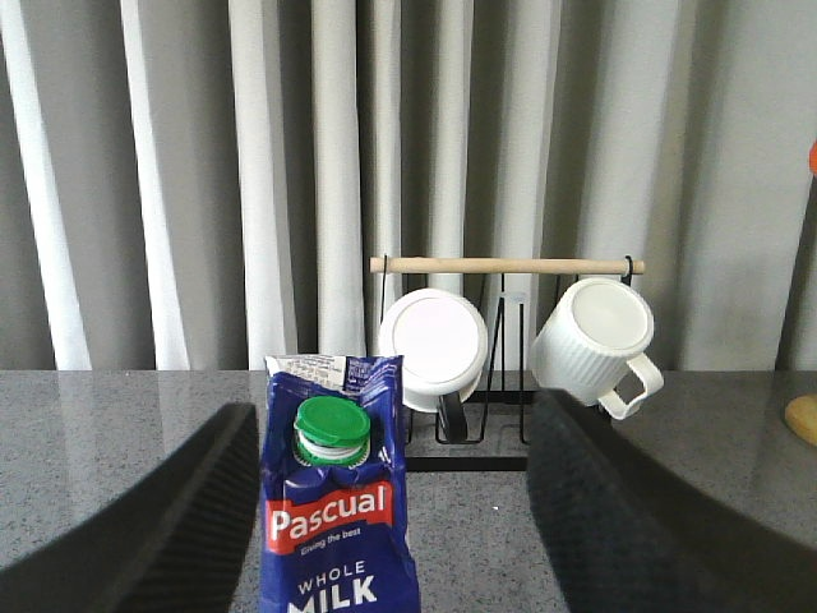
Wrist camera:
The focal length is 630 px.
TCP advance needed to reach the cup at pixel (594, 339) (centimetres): 34.5
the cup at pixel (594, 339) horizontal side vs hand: right
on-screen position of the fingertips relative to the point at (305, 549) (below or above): above
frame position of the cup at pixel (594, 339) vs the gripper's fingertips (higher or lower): higher
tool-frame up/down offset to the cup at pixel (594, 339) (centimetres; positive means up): -14.3
